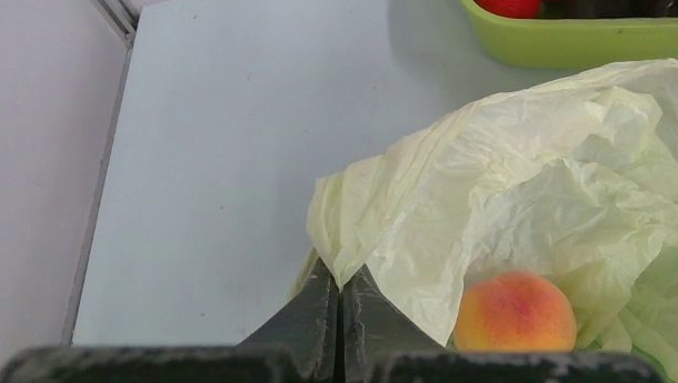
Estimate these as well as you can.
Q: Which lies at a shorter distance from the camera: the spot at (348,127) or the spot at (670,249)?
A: the spot at (670,249)
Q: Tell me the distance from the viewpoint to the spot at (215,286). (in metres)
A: 0.441 m
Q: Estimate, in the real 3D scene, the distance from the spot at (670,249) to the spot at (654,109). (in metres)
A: 0.108 m
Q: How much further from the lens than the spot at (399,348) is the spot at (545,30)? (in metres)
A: 0.324 m
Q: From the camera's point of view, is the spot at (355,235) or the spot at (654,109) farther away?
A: the spot at (654,109)
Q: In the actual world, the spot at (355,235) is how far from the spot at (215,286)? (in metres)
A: 0.341 m
